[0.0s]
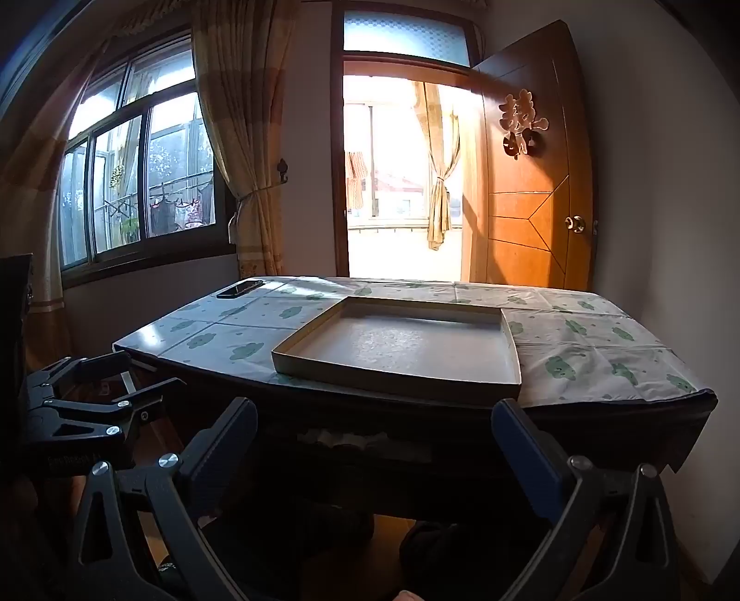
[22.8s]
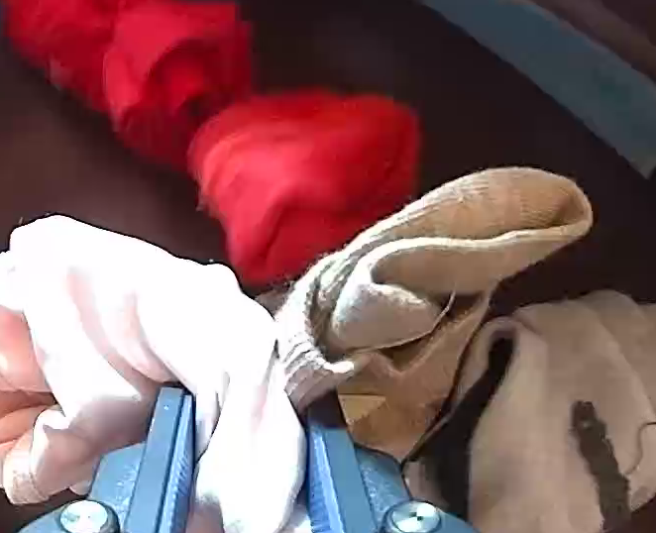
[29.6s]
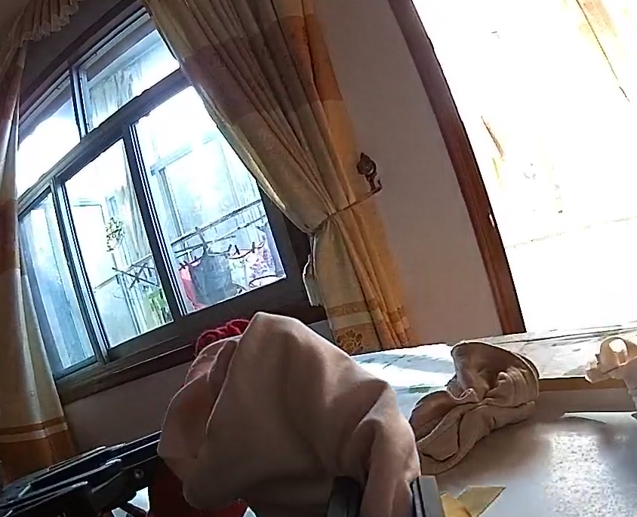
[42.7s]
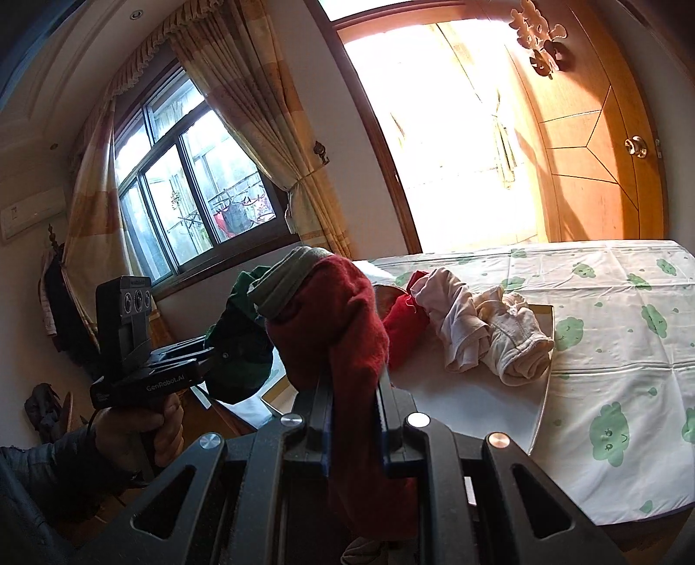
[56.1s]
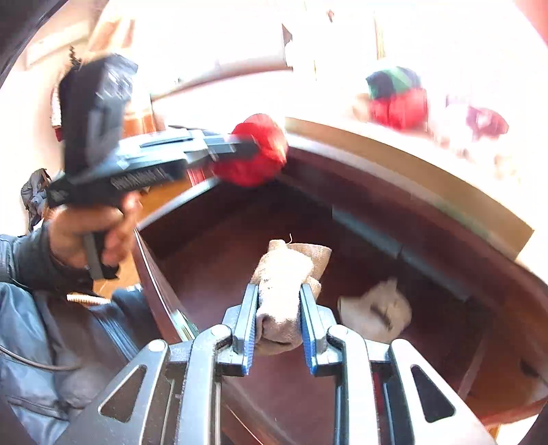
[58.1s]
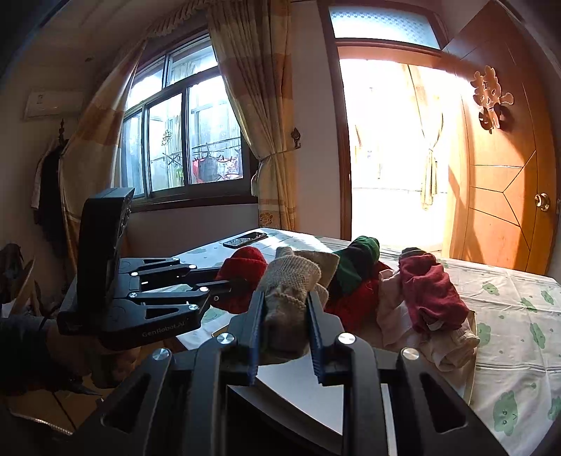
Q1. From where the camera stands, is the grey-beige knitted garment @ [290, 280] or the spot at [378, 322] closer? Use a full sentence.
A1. Between the grey-beige knitted garment @ [290, 280] and the spot at [378, 322], the one that comes first in depth is the grey-beige knitted garment @ [290, 280].

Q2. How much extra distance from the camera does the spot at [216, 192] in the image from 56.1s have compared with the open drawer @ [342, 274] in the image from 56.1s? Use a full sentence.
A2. Subtracting the depth of the open drawer @ [342, 274] in the image from 56.1s from that of the spot at [216, 192] in the image from 56.1s gives 2.4 inches.

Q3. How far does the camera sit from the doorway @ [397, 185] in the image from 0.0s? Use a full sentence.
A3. The distance from the camera to the doorway @ [397, 185] in the image from 0.0s is 105.7 inches.

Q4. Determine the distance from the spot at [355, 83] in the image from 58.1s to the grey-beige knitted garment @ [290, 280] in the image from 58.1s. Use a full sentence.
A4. The spot at [355, 83] in the image from 58.1s and the grey-beige knitted garment @ [290, 280] in the image from 58.1s sit about 118.7 inches from each other.

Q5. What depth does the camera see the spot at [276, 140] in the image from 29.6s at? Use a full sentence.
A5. The spot at [276, 140] in the image from 29.6s is at a depth of 50.8 inches.

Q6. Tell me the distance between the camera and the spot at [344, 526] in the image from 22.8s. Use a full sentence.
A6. The distance from the camera to the spot at [344, 526] in the image from 22.8s is 3.1 inches.

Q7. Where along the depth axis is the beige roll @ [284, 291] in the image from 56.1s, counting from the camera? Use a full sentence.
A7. As far as I can tell, the beige roll @ [284, 291] in the image from 56.1s is 4.2 inches from the camera.

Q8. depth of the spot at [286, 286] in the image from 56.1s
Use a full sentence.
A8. The distance from the camera to the spot at [286, 286] in the image from 56.1s comes out to 4.3 inches.

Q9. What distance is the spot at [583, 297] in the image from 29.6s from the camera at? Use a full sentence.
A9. Along the camera's viewing axis, the spot at [583, 297] in the image from 29.6s is 92.9 inches out.

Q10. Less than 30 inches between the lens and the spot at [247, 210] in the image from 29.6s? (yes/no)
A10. no

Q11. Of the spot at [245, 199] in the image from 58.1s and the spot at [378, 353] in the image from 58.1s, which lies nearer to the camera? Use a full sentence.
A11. Comparing the spot at [245, 199] in the image from 58.1s and the spot at [378, 353] in the image from 58.1s, the smaller distance from the camera belongs to the spot at [378, 353] in the image from 58.1s.

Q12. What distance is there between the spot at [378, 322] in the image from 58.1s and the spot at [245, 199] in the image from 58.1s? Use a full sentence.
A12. In the real scene, the spot at [378, 322] in the image from 58.1s and the spot at [245, 199] in the image from 58.1s are separated by 45.2 inches, point to point.

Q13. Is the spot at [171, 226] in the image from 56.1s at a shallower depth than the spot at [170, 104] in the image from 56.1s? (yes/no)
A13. yes

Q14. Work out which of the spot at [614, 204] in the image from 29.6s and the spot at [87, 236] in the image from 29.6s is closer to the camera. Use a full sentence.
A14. Looking at the spot at [614, 204] in the image from 29.6s and the spot at [87, 236] in the image from 29.6s, what sits nearer the lens is the spot at [87, 236] in the image from 29.6s.

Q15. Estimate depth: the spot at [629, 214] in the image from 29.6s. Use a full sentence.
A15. From the lens, the spot at [629, 214] in the image from 29.6s is about 89.9 inches away.

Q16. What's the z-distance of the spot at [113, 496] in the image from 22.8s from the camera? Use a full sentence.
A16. The camera sees the spot at [113, 496] in the image from 22.8s at a depth of 3.1 inches.

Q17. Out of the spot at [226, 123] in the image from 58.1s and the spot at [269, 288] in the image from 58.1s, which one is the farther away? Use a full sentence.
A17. Between the spot at [226, 123] in the image from 58.1s and the spot at [269, 288] in the image from 58.1s, the object deeper in the scene is the spot at [226, 123] in the image from 58.1s.

